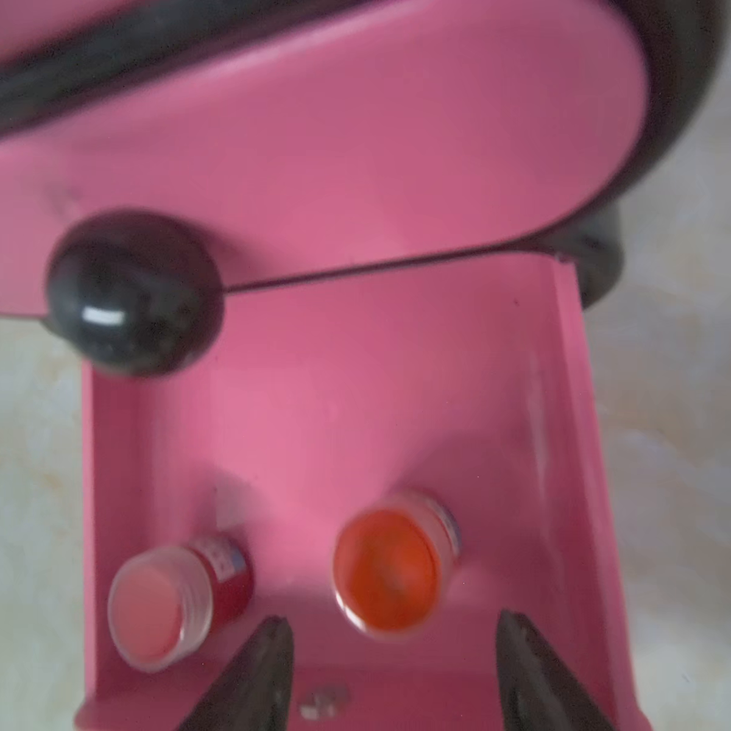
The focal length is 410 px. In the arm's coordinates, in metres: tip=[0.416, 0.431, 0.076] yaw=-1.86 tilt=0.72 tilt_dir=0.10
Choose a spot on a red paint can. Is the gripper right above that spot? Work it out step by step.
Red paint can: pixel (172, 600)
Going straight down, the gripper lands at: (445, 571)
Gap right in the picture: about -0.076 m
Gap up in the picture: about -0.005 m
Picture right, in the arm's axes = (cos(yaw), sin(yaw)) = (cos(-1.86), sin(-1.86)) = (-0.285, -0.958)
Picture up, in the arm's axes = (-sin(yaw), cos(yaw)) = (0.958, -0.285)
Move = gap right * picture right + gap up * picture up = -0.076 * (-0.285, -0.958) + (-0.005) * (0.958, -0.285) = (0.017, 0.074) m
Goal = tip + move = (0.416, 0.431) + (0.017, 0.074) = (0.433, 0.505) m
Distance to move = sqrt(0.017^2 + 0.074^2) = 0.076 m
Lined up (within 0.02 m)? 0.076 >= 0.02, so no
